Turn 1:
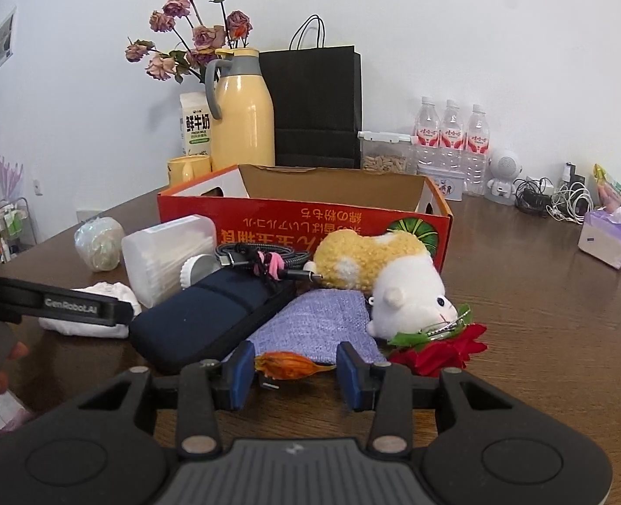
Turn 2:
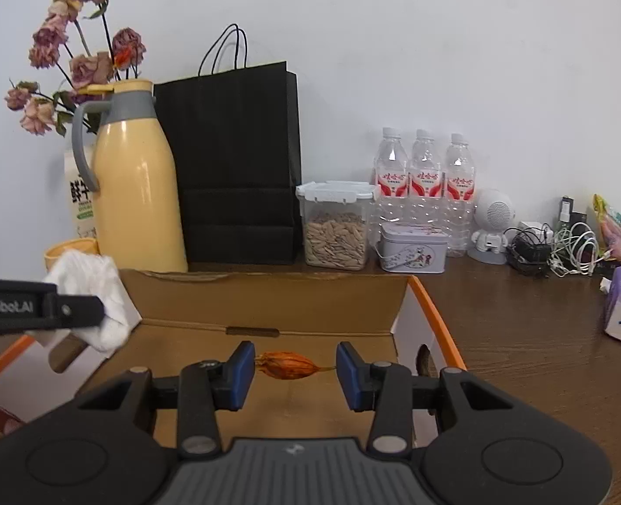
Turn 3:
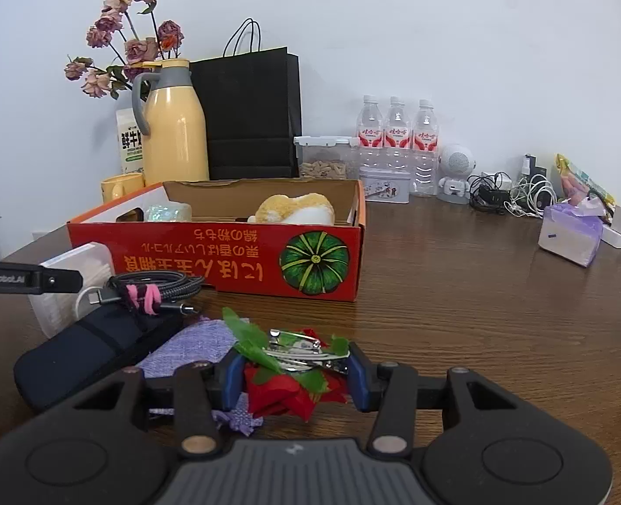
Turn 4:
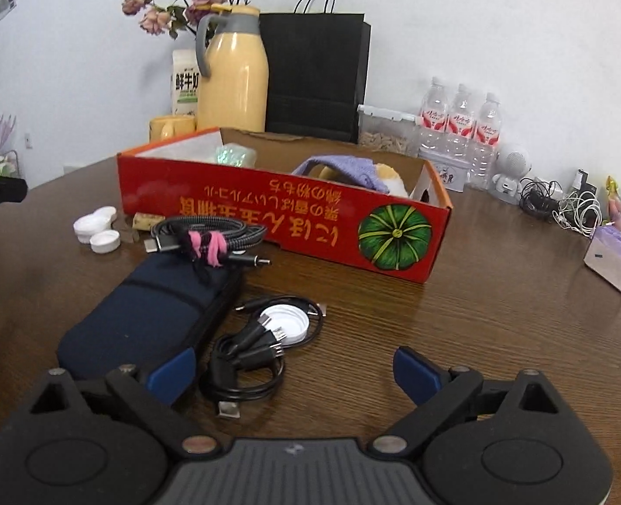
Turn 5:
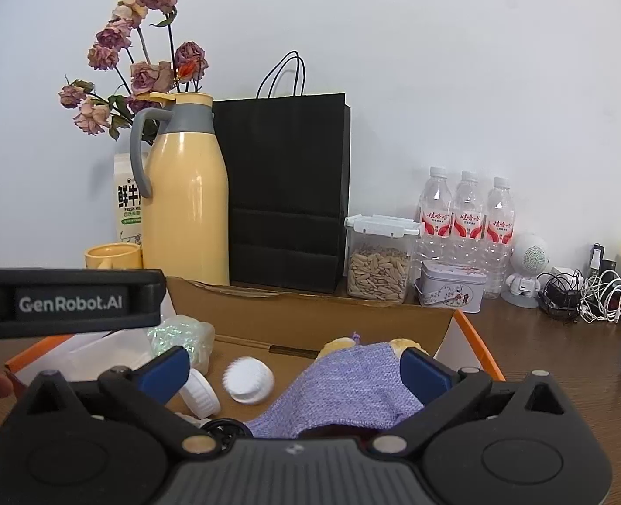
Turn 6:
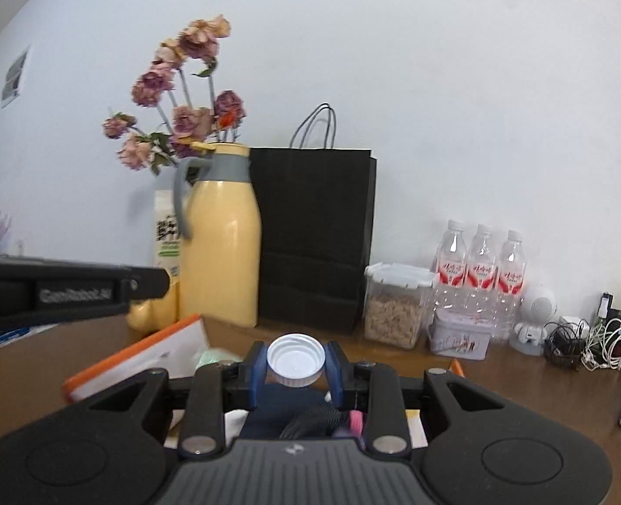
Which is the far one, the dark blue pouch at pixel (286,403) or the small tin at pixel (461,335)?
the small tin
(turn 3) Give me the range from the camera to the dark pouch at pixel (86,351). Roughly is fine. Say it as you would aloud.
seventeen centimetres
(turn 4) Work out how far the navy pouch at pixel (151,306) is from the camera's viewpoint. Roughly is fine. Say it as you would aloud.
seventeen centimetres
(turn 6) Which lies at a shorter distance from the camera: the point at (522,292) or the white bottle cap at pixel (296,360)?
the white bottle cap at pixel (296,360)
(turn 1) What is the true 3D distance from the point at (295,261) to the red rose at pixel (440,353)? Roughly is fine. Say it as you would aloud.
fifteen centimetres
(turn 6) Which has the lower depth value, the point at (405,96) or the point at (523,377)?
the point at (523,377)
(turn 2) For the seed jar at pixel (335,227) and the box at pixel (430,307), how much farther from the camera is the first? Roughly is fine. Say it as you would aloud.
twenty-five centimetres
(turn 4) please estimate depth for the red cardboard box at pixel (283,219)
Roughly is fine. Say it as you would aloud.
twenty-seven centimetres
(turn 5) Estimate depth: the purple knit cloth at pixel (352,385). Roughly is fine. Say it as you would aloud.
nineteen centimetres
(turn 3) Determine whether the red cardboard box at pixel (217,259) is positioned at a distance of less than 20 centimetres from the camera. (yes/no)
no
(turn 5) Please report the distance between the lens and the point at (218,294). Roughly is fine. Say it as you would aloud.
thirty-four centimetres
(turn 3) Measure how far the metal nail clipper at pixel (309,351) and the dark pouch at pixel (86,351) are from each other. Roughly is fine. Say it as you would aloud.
fifteen centimetres
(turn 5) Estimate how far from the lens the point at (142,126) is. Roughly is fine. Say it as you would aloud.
thirty-seven centimetres
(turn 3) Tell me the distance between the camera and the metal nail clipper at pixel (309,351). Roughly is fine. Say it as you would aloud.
thirteen centimetres
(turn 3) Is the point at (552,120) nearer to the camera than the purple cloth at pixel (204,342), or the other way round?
the purple cloth at pixel (204,342)
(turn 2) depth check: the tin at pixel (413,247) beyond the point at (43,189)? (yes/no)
no
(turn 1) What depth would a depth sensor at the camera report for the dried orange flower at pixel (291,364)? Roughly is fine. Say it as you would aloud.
fifteen centimetres
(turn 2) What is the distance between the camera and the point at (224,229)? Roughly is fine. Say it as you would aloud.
fifty-three centimetres
